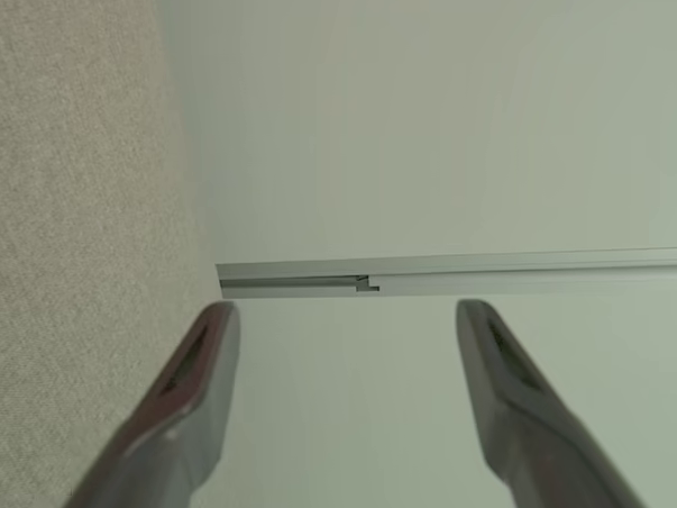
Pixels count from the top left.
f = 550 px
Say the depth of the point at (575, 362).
77.5 cm
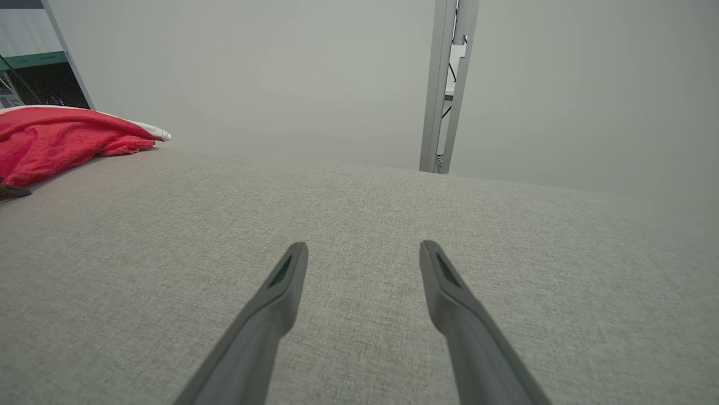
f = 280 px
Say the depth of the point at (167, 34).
60.7 cm
